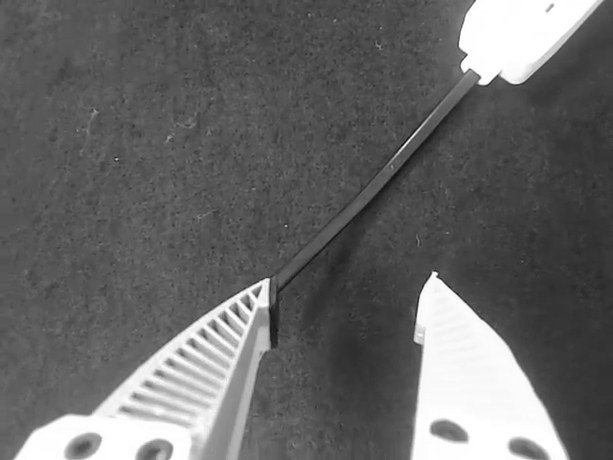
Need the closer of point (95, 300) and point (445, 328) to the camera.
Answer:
point (445, 328)
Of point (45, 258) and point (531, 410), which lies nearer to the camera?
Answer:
point (531, 410)
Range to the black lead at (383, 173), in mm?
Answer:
152
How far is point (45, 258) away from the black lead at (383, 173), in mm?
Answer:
133
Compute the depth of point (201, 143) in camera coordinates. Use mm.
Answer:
167
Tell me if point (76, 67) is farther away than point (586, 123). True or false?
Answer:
true
